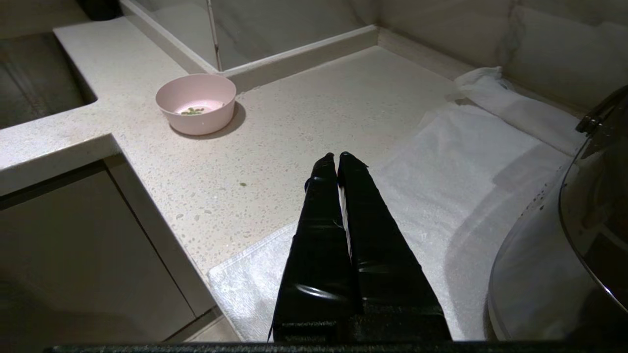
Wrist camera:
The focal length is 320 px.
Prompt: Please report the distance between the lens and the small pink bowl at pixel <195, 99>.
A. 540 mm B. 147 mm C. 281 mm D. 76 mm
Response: A. 540 mm

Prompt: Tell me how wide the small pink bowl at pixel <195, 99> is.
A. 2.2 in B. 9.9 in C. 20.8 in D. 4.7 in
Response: D. 4.7 in

